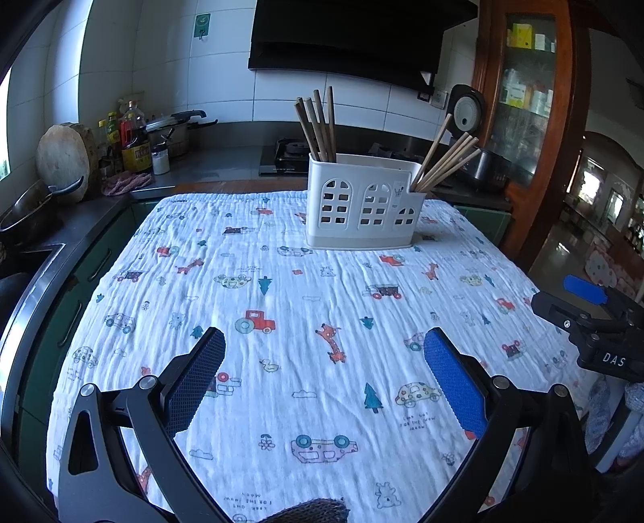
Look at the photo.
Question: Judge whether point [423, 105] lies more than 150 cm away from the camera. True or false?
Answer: False

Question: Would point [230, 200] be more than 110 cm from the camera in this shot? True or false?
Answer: False

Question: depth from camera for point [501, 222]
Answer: 91.2 cm

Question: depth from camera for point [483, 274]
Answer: 38.2 cm

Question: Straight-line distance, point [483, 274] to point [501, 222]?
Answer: 76.4 cm

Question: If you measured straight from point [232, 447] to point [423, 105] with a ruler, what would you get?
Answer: 146.1 cm

